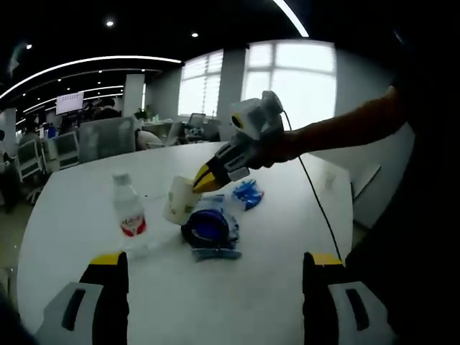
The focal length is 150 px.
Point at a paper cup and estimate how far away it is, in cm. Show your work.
Pixel: (178, 203)
Edges: (167, 196), (195, 205)
Apparent size = sqrt((195 - 167)^2 + (205 - 196)^2) = 29 px
True size: about 5.8 cm
Depth = focal length * true size / apparent size = 150 * 5.8 / 29 = 30.0 cm
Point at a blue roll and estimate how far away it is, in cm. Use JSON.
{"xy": [208, 226], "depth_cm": 35.9}
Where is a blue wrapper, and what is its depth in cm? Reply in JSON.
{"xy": [248, 192], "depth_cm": 52.3}
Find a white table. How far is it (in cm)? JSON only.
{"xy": [259, 302], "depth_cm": 20.4}
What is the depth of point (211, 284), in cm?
23.6
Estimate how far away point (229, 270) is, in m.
0.266
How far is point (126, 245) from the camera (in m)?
0.280
